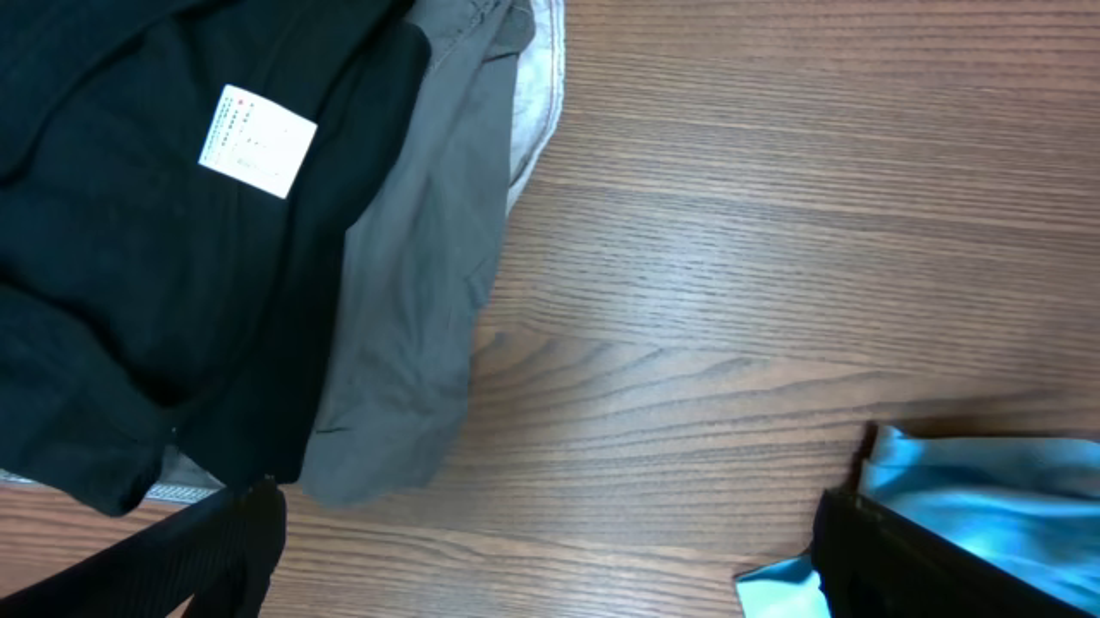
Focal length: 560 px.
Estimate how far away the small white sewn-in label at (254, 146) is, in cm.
17.8
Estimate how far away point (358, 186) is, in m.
0.20
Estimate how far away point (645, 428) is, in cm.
33.1
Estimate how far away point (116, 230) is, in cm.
18.6
